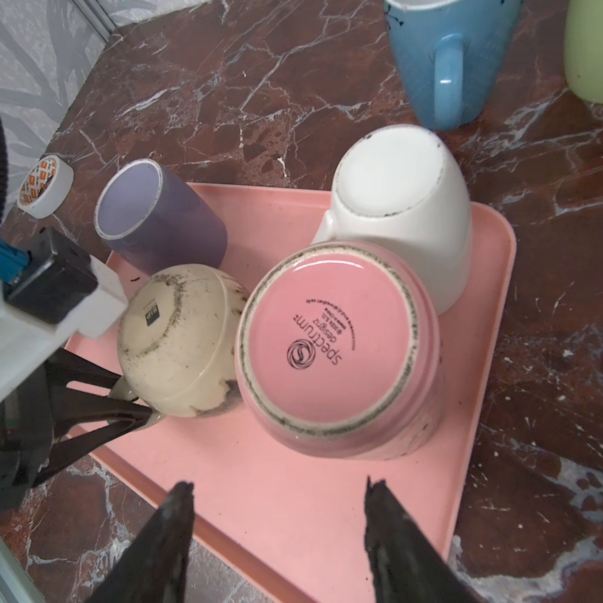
(1) Mirror the photo across its vertical centre line. From the cream mug near 182,319, which way is the pink mug near 339,337 now, left or right?
Solution: left
(2) Suppose someone pokes the blue mug near 449,38 so it slides right in the picture; does it go toward the centre or away from the centre of the frame?
Solution: away from the centre
(3) If both were identical tools, which would look larger to this wrist camera, the pink mug near 339,337 or the purple mug near 155,220?
Solution: the pink mug
(4) With a gradient filter shading the upper part of the frame, which of the cream mug near 182,319 or the purple mug near 155,220 receives heavier shading?
Solution: the purple mug
(5) To close up the packing gap between the gripper and the blue mug near 449,38, which direction should the blue mug near 449,38 be pushed, as seen from the camera, right or left?
Solution: left
(6) Would a gripper entering from the left border of the photo reach the purple mug near 155,220 sooner than one entering from the right border?
Solution: yes
